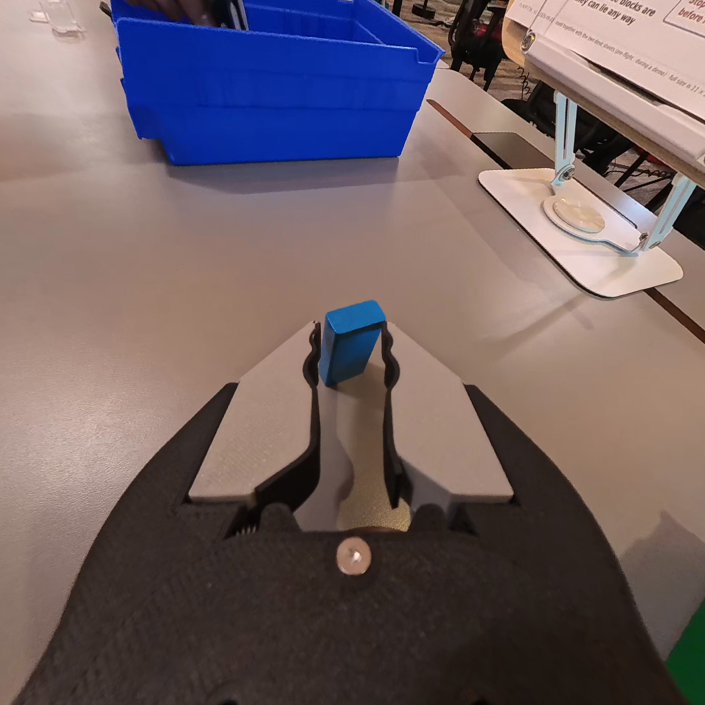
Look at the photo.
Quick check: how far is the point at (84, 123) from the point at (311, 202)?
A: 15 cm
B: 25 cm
B

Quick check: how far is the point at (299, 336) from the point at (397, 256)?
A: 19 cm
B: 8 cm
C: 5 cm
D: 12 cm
A

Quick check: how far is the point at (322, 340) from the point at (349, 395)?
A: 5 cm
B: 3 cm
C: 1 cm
A

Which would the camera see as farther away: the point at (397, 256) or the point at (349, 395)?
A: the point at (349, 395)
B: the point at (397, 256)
B

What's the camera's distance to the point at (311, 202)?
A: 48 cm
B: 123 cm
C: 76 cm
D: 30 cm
D

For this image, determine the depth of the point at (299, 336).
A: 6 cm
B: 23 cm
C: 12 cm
C

